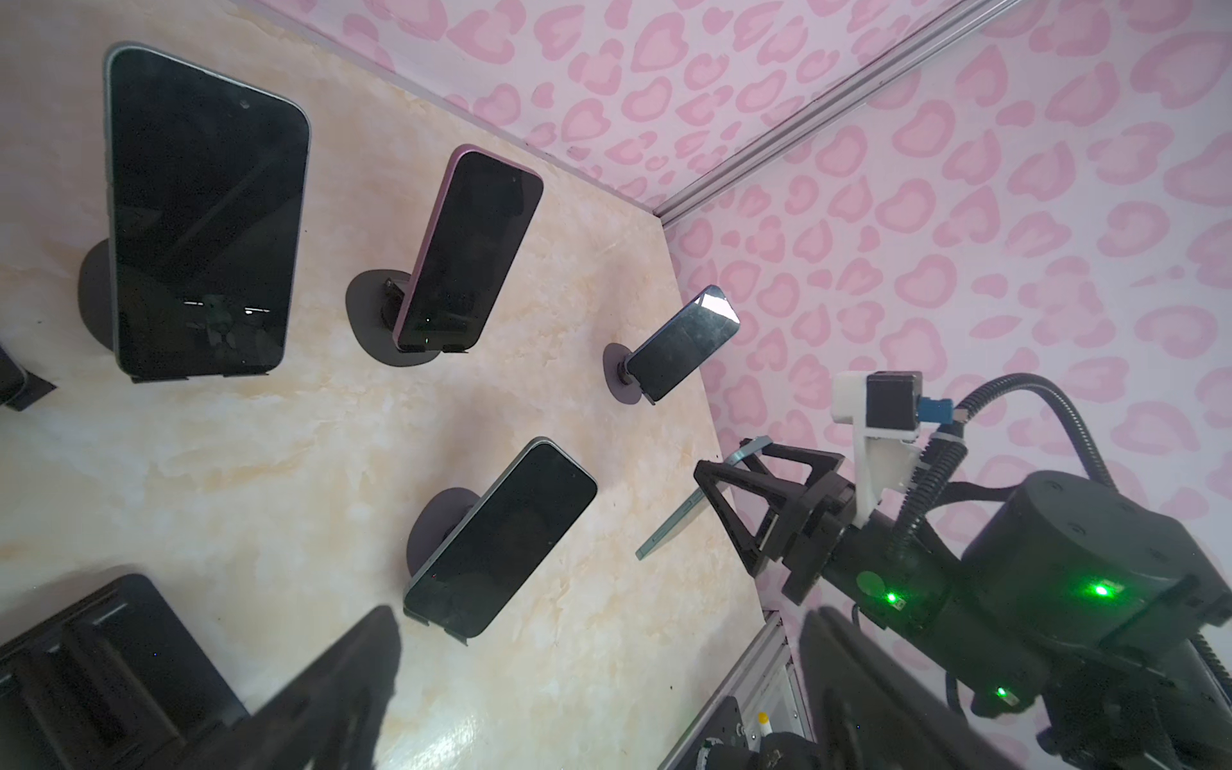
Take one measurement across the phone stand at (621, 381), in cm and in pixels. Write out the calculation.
True span ≈ 8.3 cm
Edges: (611, 343), (628, 404)
Span in the image = √((628 - 611)² + (404 - 343)²) = 63 px
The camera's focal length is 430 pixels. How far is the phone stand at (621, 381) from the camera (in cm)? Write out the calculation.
Depth = focal length × true span / span in the image = 430 × 8.3 / 63 = 56.7 cm
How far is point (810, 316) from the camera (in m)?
0.727
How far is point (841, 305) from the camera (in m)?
0.698
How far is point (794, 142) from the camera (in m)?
0.722
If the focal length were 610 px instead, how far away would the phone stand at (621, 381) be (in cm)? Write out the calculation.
Depth = focal length × true span / span in the image = 610 × 8.3 / 63 = 80.4 cm
